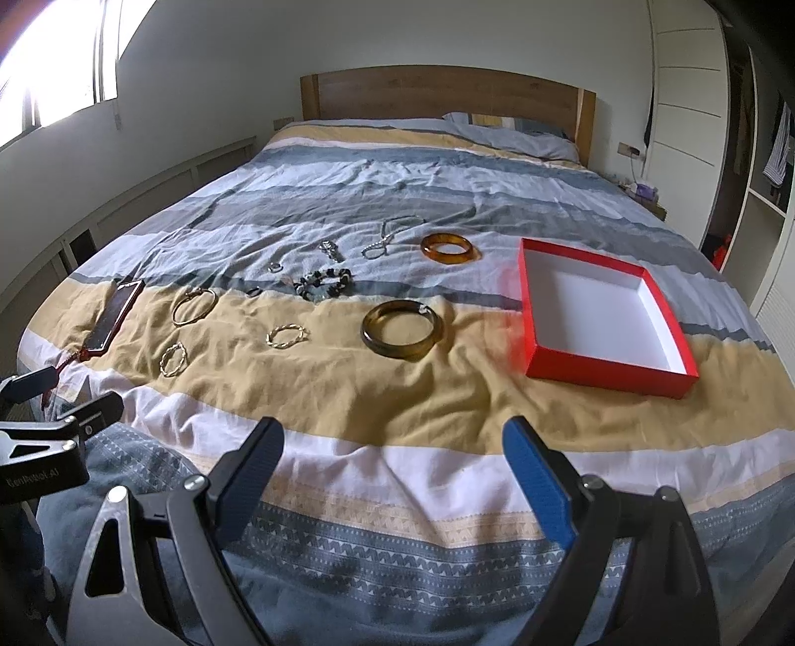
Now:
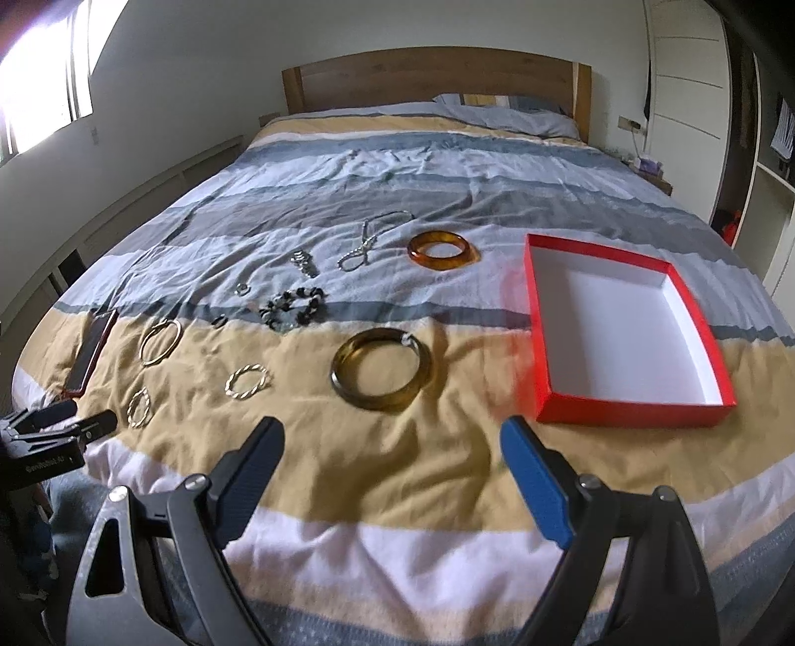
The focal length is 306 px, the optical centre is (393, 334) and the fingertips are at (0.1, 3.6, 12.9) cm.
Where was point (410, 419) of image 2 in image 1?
[428, 363]
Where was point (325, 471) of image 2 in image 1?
[359, 398]
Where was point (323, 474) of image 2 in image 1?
[357, 400]
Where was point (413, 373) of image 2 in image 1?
[429, 333]
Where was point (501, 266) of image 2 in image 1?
[498, 264]
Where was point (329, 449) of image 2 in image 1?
[363, 380]
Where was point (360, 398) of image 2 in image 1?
[387, 348]
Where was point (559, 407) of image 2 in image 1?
[545, 363]
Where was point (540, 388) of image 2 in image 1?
[529, 347]
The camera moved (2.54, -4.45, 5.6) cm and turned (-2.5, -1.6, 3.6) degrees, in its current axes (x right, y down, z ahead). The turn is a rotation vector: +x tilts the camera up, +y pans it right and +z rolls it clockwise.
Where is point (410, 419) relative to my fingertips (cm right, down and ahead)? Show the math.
In image 1: (428, 363)
Lens distortion: small
Without the rotation = (428, 363) rotated by (2.5, 1.6, -3.6) degrees = (438, 347)
Disparity in y = 347 - 419 = -72 px
Pixels from centre = 347 - 334 = 13 px
Depth = (focal length * move down - pixels from centre * move ahead) / disparity = (306 * (-4.45) - 13 * 5.6) / (-72) = (-1361.7 - 72.8) / (-72) = -1434.5 / (-72) = 19.9 cm
Right of the camera: about 1.2 cm
Down from the camera: about 5.7 cm
From the fingertips = (right, down, depth) - fingertips = (1.2, 5.7, 19.9) - (0.1, 3.6, 12.9) = (1.1, 2.1, 7.0) cm
Between the fingers? no
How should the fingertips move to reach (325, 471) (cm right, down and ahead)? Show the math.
In image 1: (359, 398)
Lens distortion: too large to triangulate
Depth by eye: about 16.8 cm
Right of the camera: about -4.1 cm
Down from the camera: about 8.3 cm
From the fingertips = (right, down, depth) - fingertips = (-4.1, 8.3, 16.8) - (0.1, 3.6, 12.9) = (-4.2, 4.7, 3.9) cm
Between the fingers? no
